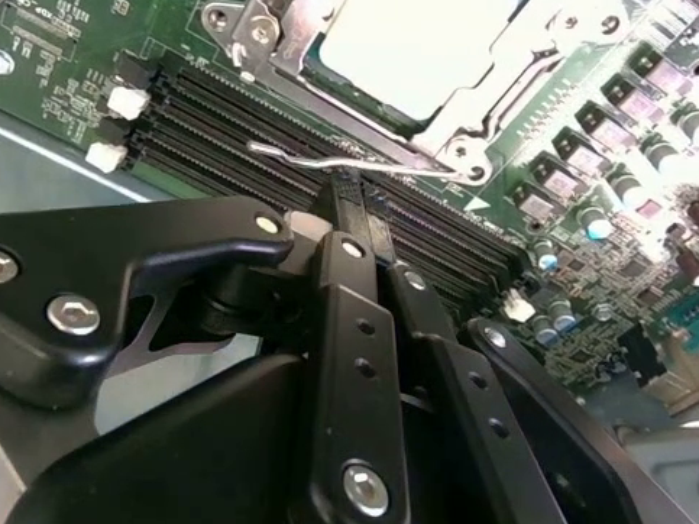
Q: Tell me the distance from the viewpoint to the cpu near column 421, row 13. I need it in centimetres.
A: approximately 15.2 cm
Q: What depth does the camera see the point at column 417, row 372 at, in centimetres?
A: approximately 10.0 cm
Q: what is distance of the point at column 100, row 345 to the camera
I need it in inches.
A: approximately 2.7 in
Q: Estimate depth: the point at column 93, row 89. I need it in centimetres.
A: approximately 17.1 cm
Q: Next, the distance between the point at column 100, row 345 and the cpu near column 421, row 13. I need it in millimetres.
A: approximately 123 mm
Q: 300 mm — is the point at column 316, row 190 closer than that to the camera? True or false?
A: true
